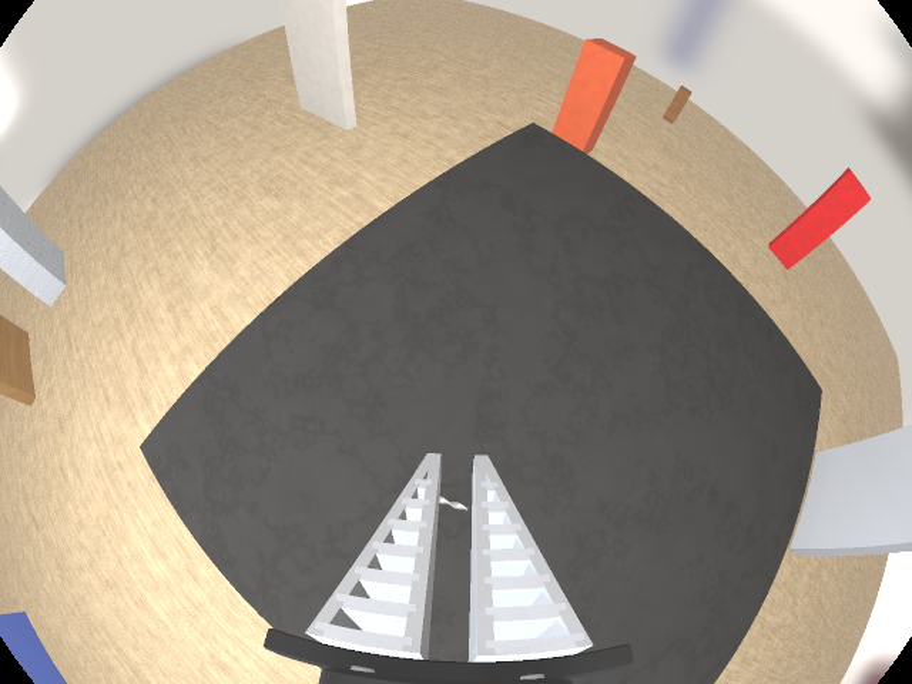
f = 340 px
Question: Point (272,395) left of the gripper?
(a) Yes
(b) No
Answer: (a)

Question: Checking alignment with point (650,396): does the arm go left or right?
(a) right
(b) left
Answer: (a)

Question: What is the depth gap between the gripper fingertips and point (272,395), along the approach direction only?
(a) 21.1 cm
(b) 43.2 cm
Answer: (a)

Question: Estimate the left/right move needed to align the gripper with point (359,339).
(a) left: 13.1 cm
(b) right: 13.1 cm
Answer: (a)

